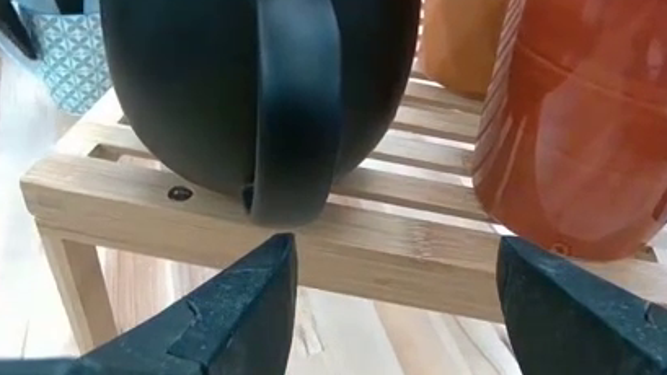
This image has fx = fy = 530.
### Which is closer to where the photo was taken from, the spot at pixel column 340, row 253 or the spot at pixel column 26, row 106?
spot at pixel column 340, row 253

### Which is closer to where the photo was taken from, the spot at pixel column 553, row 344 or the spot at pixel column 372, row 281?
spot at pixel column 553, row 344

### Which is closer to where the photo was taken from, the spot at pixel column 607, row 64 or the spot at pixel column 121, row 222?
spot at pixel column 607, row 64

